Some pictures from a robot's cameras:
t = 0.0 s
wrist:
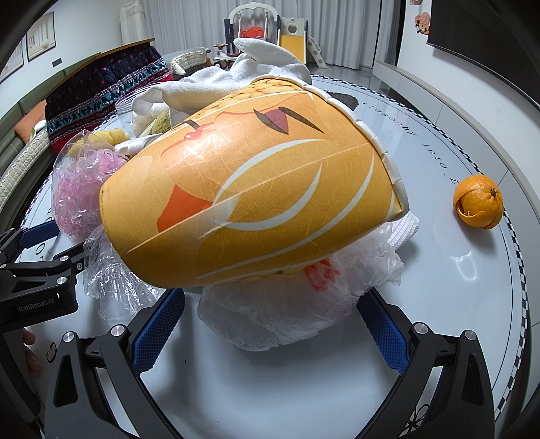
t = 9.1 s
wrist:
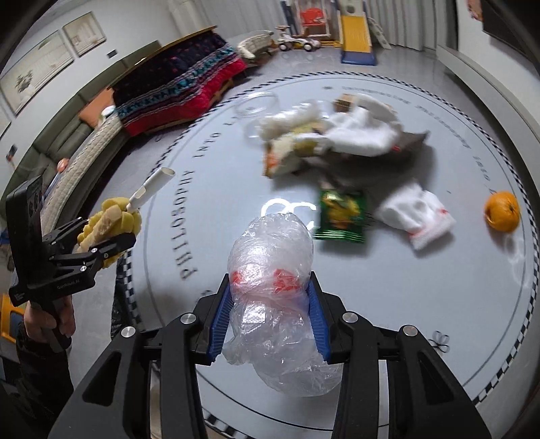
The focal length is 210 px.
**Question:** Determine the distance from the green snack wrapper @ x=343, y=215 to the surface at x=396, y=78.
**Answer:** Roughly 1.909 m

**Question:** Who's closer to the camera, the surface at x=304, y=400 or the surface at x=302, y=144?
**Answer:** The surface at x=304, y=400

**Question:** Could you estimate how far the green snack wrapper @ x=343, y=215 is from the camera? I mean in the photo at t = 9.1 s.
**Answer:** Roughly 0.195 m

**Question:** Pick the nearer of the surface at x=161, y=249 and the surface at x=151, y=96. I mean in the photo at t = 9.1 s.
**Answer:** The surface at x=161, y=249

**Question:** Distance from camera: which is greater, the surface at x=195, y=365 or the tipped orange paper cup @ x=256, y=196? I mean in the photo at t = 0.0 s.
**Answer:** The surface at x=195, y=365

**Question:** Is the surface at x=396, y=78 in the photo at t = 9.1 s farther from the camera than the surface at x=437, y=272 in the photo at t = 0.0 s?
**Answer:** Yes

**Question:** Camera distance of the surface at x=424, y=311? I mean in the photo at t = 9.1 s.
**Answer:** Roughly 0.151 m

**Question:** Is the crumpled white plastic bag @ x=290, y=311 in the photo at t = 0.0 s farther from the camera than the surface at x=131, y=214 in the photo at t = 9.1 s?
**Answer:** No

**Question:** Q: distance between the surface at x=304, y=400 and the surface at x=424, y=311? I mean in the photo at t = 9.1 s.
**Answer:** Roughly 0.145 m

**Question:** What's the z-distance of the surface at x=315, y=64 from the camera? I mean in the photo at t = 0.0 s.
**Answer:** Roughly 2.361 m

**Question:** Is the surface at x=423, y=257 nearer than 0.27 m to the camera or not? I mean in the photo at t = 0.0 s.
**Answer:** Yes

